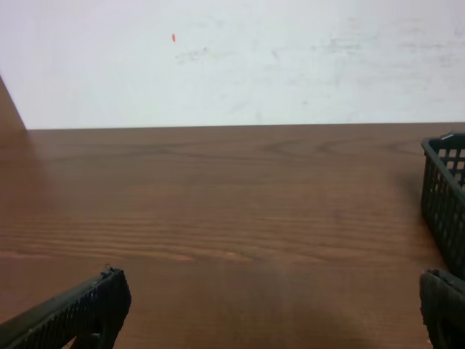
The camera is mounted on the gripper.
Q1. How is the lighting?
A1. Bright and fairly even

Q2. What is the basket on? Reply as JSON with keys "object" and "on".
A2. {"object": "basket", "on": "brown wooden surface"}

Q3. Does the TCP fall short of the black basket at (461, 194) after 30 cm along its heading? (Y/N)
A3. N

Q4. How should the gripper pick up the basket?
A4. Grip its rim gently and lift

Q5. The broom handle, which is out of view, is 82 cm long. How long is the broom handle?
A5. The broom handle is 82 cm long.

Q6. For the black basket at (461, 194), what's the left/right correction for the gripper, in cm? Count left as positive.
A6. -16.1

